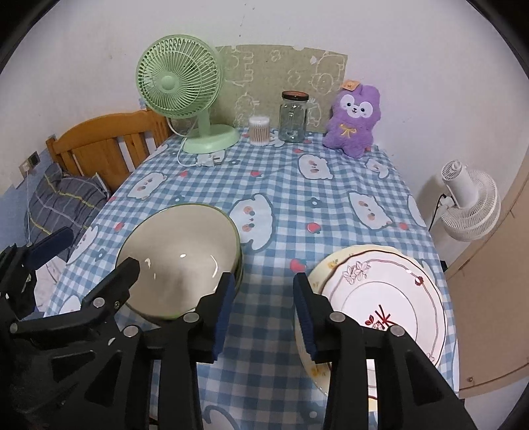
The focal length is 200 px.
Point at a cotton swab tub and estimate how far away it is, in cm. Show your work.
Location: (258, 130)
Edges: (247, 132), (270, 129)
Apparent size = sqrt((270 - 247)^2 + (132 - 129)^2) = 23 px
Actual size ≈ 5.9 cm
Distance from the camera = focal length * actual size / apparent size = 200 * 5.9 / 23 = 51.3 cm
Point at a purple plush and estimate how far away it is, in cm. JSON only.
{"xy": [353, 118], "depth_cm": 43.5}
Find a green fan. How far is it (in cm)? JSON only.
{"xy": [181, 86], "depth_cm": 32.3}
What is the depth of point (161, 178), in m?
0.419
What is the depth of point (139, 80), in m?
0.315
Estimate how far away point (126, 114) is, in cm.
54.5
